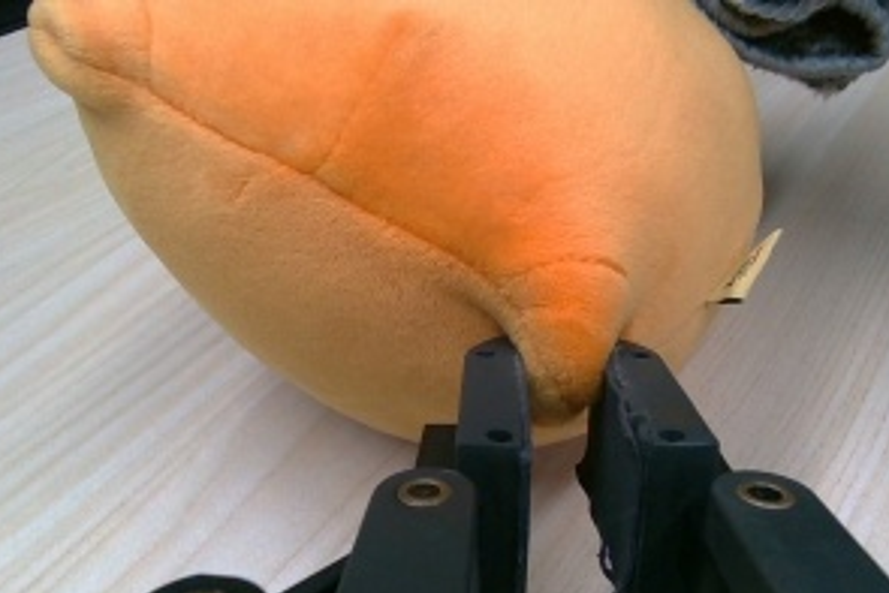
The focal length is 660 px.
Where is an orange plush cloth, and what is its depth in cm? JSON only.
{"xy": [417, 176], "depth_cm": 8.9}
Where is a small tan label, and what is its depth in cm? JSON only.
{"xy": [745, 269], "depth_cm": 13.4}
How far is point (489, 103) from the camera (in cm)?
10.1
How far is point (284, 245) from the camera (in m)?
0.09
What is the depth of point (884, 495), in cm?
14.5
